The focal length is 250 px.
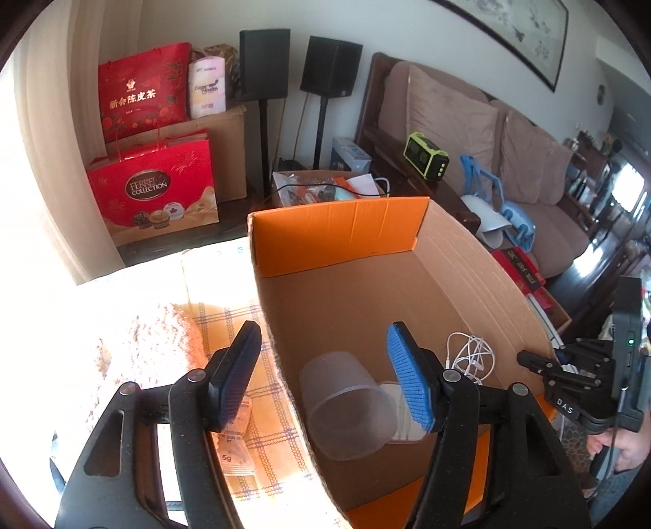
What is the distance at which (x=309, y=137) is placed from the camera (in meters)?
0.95

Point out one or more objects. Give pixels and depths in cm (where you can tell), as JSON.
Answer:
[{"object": "fluffy pink cloth", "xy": [143, 346], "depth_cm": 17.6}, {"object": "translucent plastic cup", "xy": [346, 407]}, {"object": "open cardboard box", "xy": [480, 265], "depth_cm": 26.1}]

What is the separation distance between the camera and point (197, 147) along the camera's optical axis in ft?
1.48

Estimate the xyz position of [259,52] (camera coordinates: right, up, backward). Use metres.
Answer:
(-0.168, 0.554, -0.474)

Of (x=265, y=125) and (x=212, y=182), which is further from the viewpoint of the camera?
(x=265, y=125)

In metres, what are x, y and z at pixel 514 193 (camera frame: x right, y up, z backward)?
(1.075, 0.387, -1.069)

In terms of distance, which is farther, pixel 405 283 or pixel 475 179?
pixel 475 179

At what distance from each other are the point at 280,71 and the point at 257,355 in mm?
724

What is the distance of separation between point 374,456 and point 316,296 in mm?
187

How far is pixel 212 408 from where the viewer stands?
0.201 ft

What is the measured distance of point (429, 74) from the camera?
728mm

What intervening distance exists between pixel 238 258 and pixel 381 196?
590 mm

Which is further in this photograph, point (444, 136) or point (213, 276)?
point (444, 136)

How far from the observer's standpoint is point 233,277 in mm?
294

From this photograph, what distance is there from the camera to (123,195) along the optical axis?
43.0cm

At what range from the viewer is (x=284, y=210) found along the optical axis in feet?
0.80

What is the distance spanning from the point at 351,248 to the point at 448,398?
26.1cm

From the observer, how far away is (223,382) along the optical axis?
0.224ft
